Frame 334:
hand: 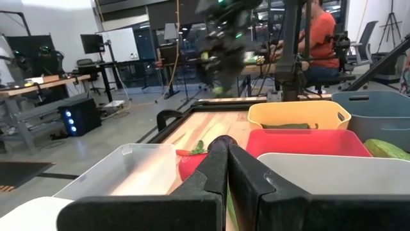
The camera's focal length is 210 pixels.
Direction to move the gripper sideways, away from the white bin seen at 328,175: left.
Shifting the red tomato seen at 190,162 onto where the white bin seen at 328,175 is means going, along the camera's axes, 20cm to the right, 0cm down and 7cm back.
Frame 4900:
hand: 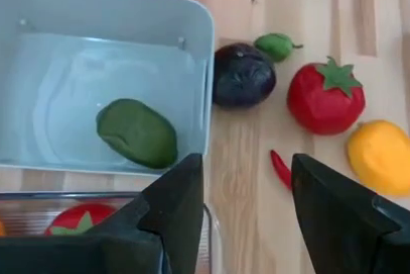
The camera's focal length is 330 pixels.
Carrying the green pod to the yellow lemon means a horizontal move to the right in the frame.
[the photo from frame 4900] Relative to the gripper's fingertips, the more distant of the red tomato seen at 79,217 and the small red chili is the small red chili.
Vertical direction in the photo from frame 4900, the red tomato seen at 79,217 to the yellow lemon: up.
